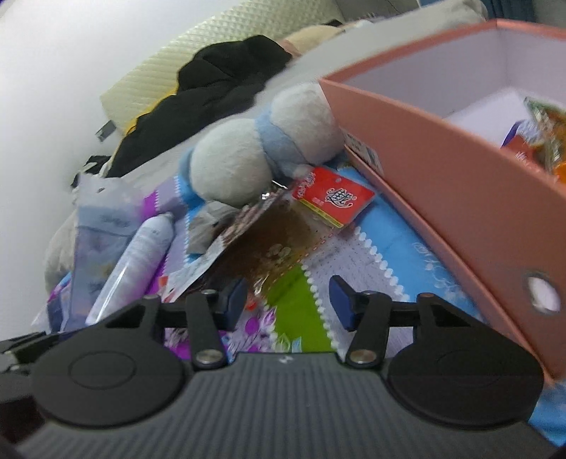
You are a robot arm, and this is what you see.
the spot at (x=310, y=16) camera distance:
1.44m.
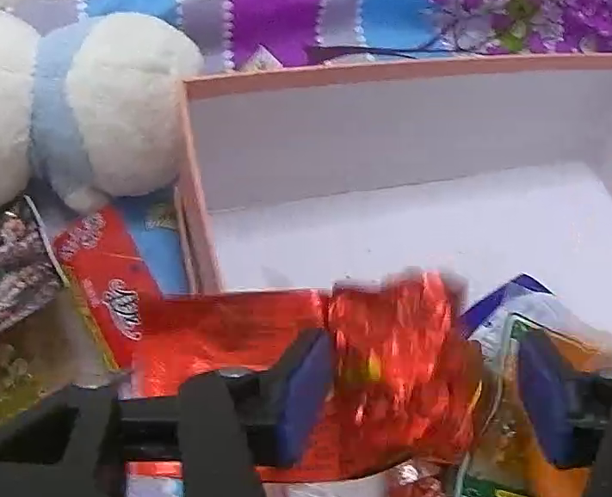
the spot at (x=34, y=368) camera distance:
0.34m.
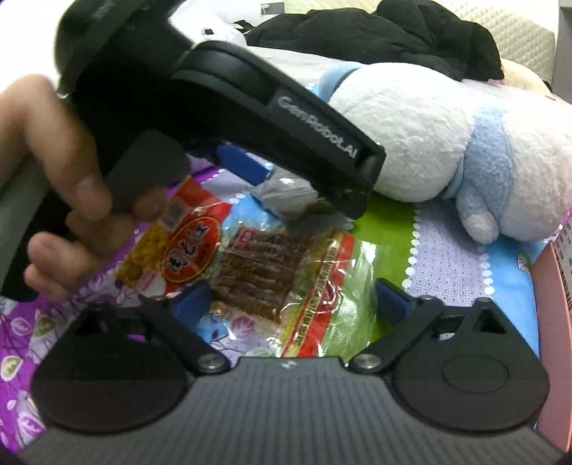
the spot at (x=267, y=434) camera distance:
0.04m.
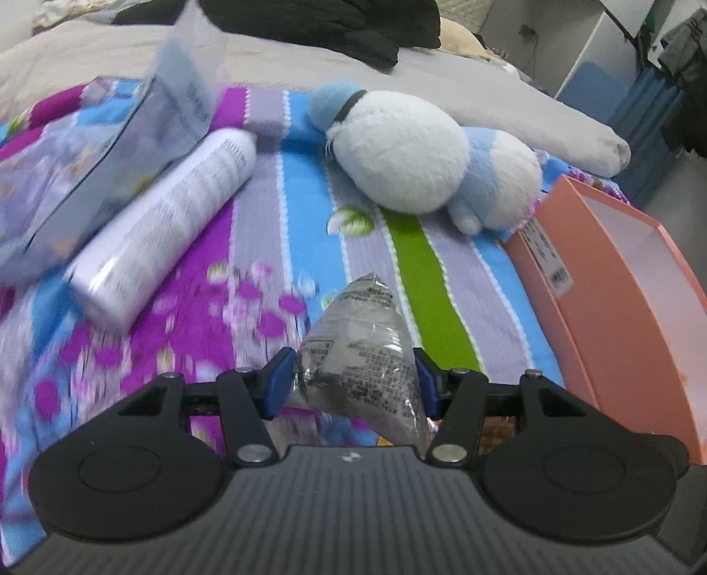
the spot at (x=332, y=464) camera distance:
0.06m.
